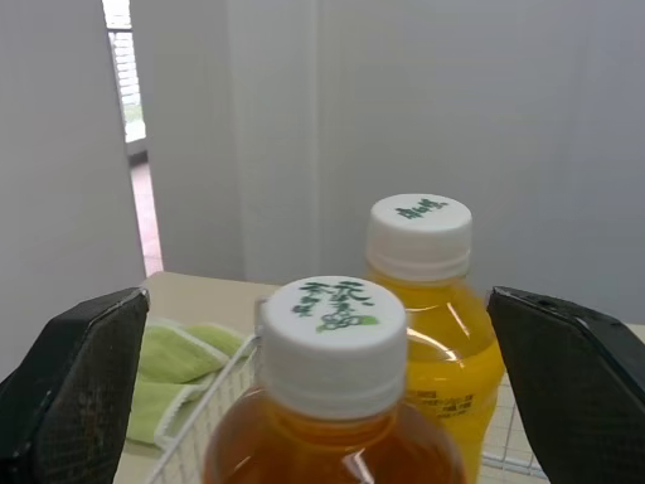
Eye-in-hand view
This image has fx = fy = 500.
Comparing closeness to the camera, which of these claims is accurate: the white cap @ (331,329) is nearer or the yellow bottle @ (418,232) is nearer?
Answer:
the white cap is nearer
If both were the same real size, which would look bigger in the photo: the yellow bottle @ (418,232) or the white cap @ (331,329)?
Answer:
the white cap
